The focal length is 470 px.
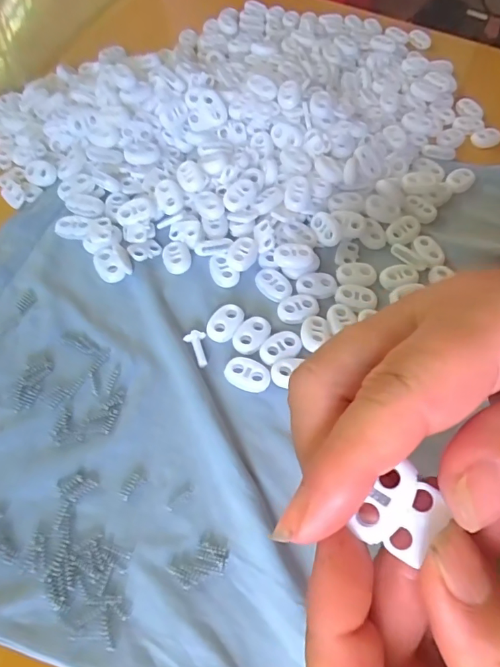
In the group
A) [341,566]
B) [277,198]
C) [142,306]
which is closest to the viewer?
[341,566]

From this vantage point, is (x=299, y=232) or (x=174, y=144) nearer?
(x=299, y=232)

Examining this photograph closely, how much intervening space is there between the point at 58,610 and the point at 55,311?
0.14m

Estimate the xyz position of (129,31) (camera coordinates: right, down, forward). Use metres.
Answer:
(-0.121, -0.303, 0.472)

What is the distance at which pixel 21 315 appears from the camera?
241 mm

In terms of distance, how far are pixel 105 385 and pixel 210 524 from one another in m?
0.08

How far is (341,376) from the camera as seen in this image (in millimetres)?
123

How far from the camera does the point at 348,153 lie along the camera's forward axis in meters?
0.30

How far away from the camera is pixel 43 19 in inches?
19.38

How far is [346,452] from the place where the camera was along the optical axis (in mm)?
107

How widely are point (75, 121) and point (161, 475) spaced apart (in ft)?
0.75

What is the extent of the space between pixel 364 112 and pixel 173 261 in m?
0.18

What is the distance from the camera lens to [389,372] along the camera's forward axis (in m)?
0.12

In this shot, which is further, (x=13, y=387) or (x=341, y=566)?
(x=13, y=387)

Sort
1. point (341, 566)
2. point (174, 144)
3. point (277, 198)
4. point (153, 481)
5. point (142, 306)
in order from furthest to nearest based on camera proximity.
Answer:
point (174, 144) → point (277, 198) → point (142, 306) → point (153, 481) → point (341, 566)

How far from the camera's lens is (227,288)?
0.26m

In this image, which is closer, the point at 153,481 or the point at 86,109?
the point at 153,481

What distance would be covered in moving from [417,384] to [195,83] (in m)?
0.28

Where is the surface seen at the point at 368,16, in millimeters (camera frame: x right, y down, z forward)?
(104, -278, 413)

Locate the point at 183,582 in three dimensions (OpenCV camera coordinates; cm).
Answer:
(-2.5, 9.5, 17.9)

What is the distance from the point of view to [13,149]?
29.9cm

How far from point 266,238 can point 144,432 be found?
4.88 inches

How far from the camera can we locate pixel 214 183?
0.930 ft
